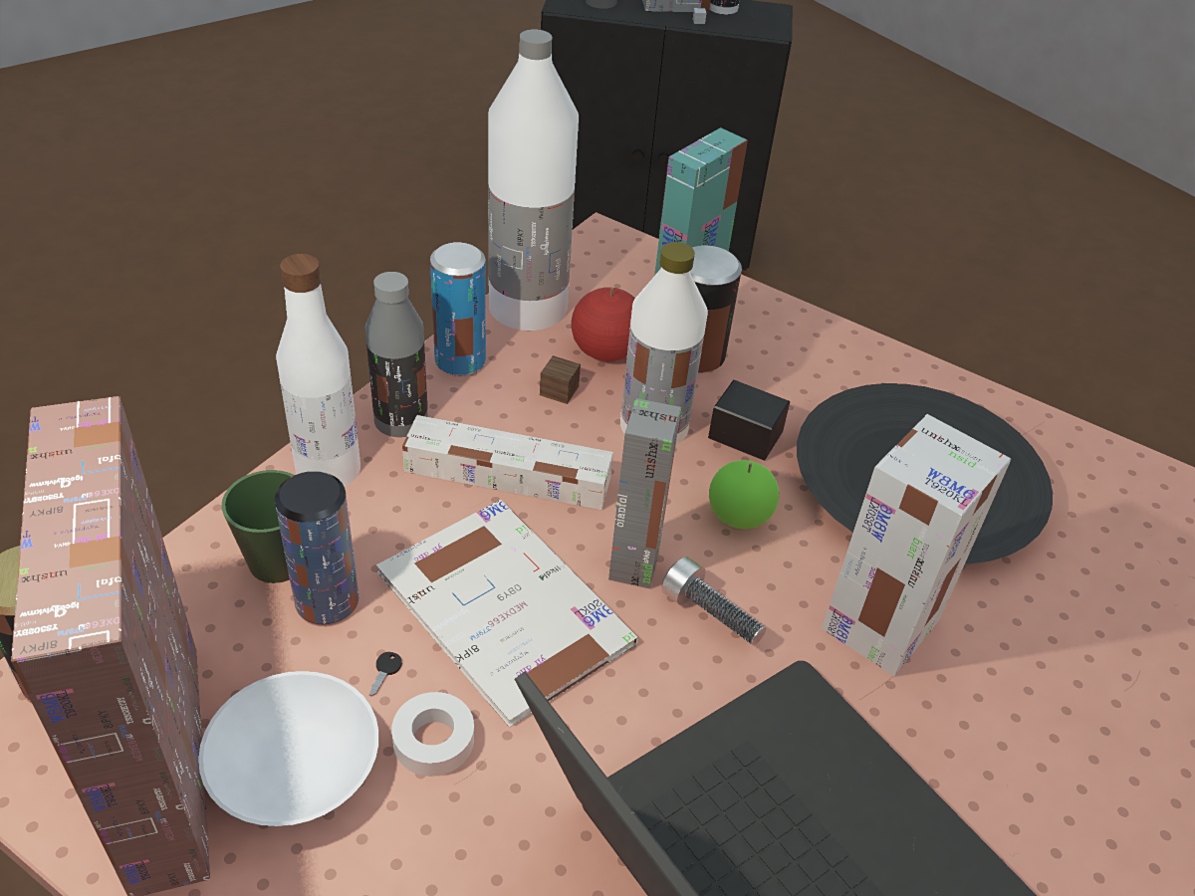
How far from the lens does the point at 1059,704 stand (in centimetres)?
93.4

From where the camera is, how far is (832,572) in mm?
1020

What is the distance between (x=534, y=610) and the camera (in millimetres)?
955

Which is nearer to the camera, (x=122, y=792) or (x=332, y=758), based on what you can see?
(x=122, y=792)

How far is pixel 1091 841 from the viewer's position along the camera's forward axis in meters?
0.85

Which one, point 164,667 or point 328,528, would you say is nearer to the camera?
point 164,667

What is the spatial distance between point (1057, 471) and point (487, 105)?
2.55 metres

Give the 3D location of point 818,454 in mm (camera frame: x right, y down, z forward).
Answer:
(215, 6, 1109)

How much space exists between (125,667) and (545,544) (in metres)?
0.45

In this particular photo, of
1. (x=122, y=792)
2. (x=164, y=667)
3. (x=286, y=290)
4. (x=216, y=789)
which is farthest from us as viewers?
(x=286, y=290)

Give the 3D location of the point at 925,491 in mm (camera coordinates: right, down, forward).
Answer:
(236, 31, 821)

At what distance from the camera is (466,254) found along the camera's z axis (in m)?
1.10

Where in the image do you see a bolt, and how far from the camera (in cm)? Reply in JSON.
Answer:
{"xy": [709, 599], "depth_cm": 95.6}

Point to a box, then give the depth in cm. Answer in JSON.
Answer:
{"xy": [111, 645], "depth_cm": 59.4}

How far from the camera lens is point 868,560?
892 millimetres

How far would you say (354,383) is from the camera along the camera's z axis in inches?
95.29

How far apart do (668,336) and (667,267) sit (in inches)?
2.52

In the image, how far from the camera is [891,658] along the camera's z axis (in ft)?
3.06

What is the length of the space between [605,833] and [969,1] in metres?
3.42
